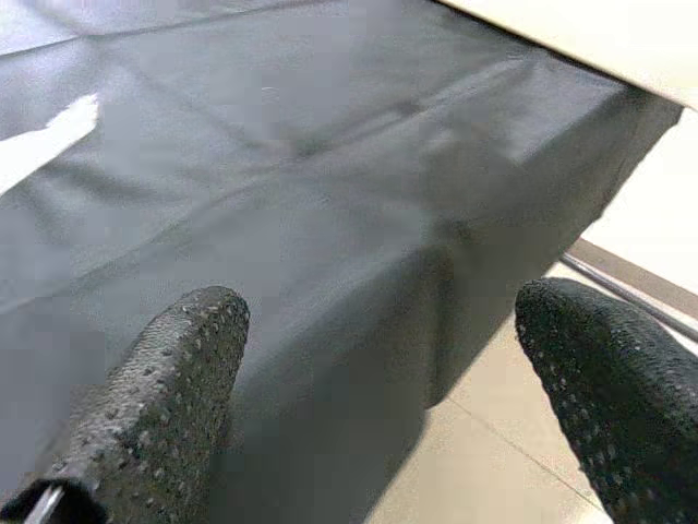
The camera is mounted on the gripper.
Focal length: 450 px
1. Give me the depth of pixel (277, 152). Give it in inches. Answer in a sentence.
In camera coordinates, pixel (277, 152) has a depth of 8.8 in.
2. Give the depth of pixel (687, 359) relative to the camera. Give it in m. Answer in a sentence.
The z-distance from the camera to pixel (687, 359) is 0.064 m.
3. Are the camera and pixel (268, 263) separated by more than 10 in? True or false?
False.
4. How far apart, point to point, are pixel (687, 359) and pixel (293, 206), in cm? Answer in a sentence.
The segment joining pixel (687, 359) and pixel (293, 206) has a length of 15.5 cm.
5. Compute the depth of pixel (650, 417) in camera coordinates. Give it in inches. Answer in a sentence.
In this image, the depth of pixel (650, 417) is roughly 2.4 in.
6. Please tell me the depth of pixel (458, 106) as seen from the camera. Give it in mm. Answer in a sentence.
Pixel (458, 106) is at a depth of 284 mm.
